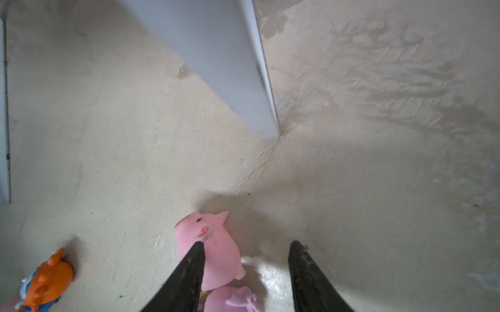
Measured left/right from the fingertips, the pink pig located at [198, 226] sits three centimetres to the left.
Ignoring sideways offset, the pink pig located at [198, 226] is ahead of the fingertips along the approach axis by two centimetres.
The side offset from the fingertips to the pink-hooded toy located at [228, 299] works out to one centimetre to the left.
